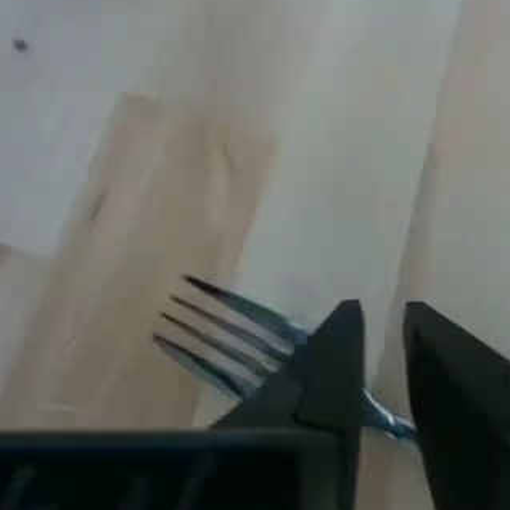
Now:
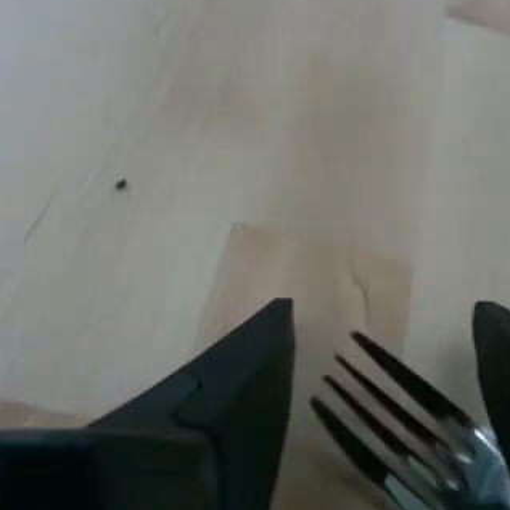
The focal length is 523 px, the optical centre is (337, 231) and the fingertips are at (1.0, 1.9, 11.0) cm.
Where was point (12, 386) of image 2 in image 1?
out of view
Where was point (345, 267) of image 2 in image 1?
[217, 141]
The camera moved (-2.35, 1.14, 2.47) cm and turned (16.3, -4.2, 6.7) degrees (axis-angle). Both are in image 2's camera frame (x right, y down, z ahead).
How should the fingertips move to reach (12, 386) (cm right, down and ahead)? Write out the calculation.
Same point in image 1: out of view, so can't triangulate
Depth ≈ 9.3 cm
Right of the camera = (x − centre x) × depth ÷ focal length = (12 − 337) × 9.3 ÷ 523 = -5.8 cm
Down from the camera = (y − centre y) × depth ÷ focal length = (386 − 231) × 9.3 ÷ 523 = 2.8 cm
From the fingertips = (right, down, depth) − fingertips = (-5.8, 2.8, 9.3) − (1.0, 1.9, 11.0) = (-6.8, 0.9, -1.7) cm
Between the fingers? no
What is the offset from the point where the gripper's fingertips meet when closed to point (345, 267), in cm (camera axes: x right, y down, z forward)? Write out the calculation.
Same point in image 1: (217, 141)
Lens distortion: small
Corrected for the turn = (217, 141) rotated by (-16.3, 4.2, -6.7) degrees = (257, 303)
Disparity in x = 257 − 345 = -88 px
Pixels from centre = 257 − 337 = -80 px
Depth = (focal length × move right − pixels from centre × move ahead) ÷ disparity = (523 × (-2.35) − (-80) × 2.47) ÷ (-88) = (-1229.05 − (-197.6)) ÷ (-88) = -1031.45 ÷ (-88) = 11.7 cm
Right of the camera = (x − centre x) × depth ÷ focal length = (345 − 337) × 11.7 ÷ 523 = 0.2 cm
Down from the camera = (y − centre y) × depth ÷ focal length = (267 − 231) × 11.7 ÷ 523 = 0.8 cm
From the fingertips = (right, down, depth) − fingertips = (0.2, 0.8, 11.7) − (1.0, 1.9, 11.0) = (-0.8, -1.1, 0.7) cm
Between the fingers? maybe
